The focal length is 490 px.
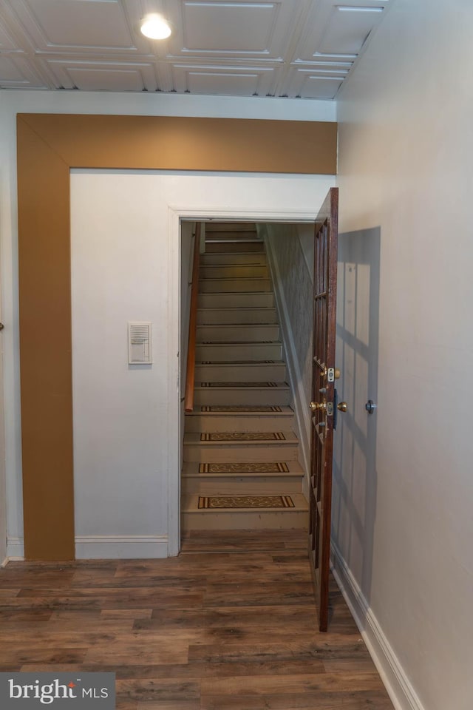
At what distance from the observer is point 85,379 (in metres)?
2.85

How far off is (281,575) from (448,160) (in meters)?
2.21

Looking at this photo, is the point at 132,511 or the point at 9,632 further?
the point at 132,511

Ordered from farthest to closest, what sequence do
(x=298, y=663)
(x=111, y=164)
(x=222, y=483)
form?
(x=222, y=483) > (x=111, y=164) > (x=298, y=663)

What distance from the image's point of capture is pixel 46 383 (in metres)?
2.81

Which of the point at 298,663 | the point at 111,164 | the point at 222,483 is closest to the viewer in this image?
the point at 298,663

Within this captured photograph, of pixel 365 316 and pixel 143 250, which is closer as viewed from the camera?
pixel 365 316

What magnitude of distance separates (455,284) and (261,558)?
2068 mm

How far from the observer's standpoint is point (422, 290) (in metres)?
1.65

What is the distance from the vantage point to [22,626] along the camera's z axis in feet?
7.40

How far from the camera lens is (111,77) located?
259cm

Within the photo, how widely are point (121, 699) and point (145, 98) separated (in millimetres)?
2867

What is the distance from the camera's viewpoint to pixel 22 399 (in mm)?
2795

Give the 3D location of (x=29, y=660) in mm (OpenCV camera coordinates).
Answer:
(-847, 1249, 2016)

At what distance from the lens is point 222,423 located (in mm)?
3891

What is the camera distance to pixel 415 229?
5.59 ft

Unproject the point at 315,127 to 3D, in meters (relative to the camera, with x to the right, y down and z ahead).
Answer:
(0.45, -1.30, 2.82)

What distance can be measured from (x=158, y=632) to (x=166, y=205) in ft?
7.15

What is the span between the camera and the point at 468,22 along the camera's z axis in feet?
4.42

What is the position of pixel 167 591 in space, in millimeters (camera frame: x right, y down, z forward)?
(-359, 1227, 2562)

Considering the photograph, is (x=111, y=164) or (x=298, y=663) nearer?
(x=298, y=663)

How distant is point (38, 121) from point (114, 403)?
1.62 m

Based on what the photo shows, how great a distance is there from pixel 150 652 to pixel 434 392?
1602 millimetres
